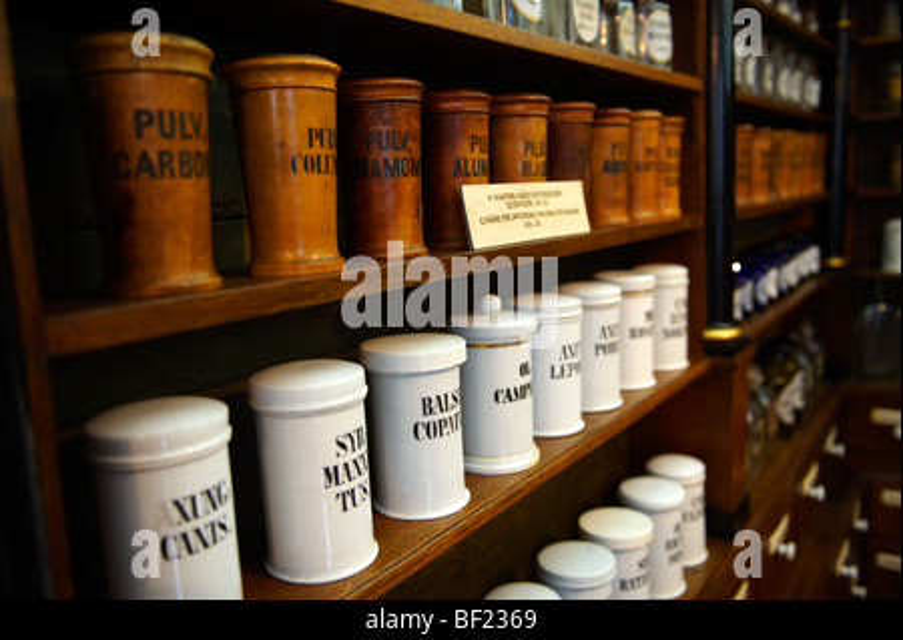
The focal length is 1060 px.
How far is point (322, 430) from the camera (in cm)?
83.5
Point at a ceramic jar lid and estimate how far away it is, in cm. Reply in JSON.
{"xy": [157, 432], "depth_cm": 73.2}
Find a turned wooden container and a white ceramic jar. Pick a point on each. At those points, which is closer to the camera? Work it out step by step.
Turned wooden container: at (149, 161), depth ~ 71.8 cm
White ceramic jar: at (314, 470), depth ~ 83.6 cm
Compare the depths: 71.8 < 83.6
Answer: turned wooden container
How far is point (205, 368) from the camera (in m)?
0.961
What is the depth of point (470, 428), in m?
1.059
